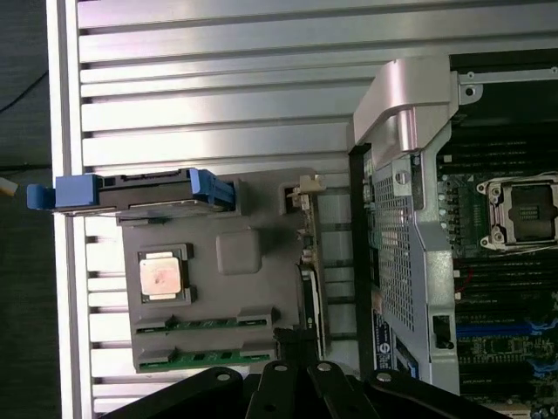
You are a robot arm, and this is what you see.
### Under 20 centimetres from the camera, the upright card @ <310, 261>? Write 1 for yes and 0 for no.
0

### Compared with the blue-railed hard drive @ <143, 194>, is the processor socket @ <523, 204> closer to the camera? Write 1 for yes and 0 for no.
0

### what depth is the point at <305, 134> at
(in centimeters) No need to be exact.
About 38 centimetres from the camera.

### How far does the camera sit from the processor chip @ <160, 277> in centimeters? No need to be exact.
Maybe 36 centimetres.

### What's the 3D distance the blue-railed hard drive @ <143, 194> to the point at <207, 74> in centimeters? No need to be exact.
Looks like 21 centimetres.

